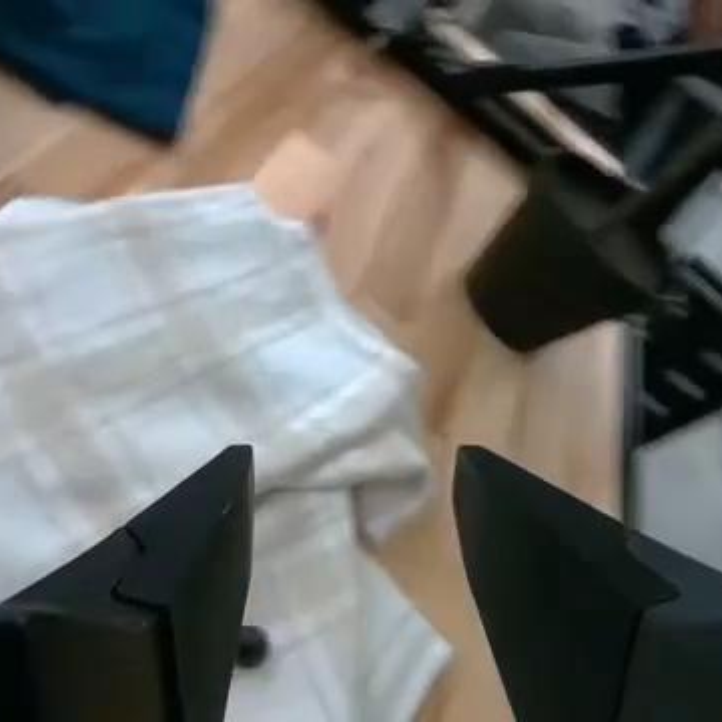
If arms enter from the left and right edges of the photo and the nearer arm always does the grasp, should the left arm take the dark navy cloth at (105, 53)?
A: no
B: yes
B: yes
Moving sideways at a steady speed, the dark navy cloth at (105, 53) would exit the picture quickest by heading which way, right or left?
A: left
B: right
A: left
